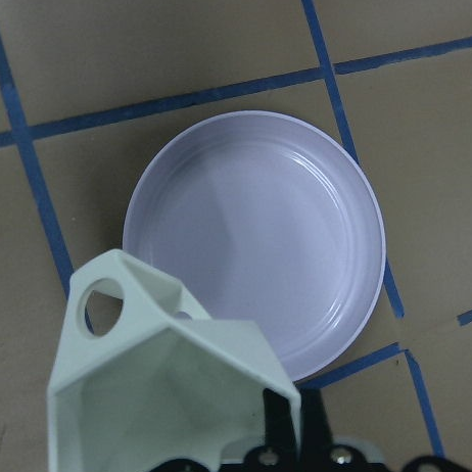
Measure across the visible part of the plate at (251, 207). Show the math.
Actual size ≈ 19.5 cm
Edges: (166, 146), (373, 306)
Size in the image = √((373 − 166)² + (306 − 146)²) = 262 px
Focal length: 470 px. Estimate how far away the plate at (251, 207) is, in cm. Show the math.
Distance = focal length × actual size ÷ size in the image = 470 × 19.5 ÷ 262 = 35.0 cm
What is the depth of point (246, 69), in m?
0.369
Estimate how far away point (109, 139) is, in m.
0.335
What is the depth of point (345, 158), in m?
0.366
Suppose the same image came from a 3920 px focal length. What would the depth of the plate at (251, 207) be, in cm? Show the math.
Distance = focal length × actual size ÷ size in the image = 3920 × 19.5 ÷ 262 = 291.8 cm
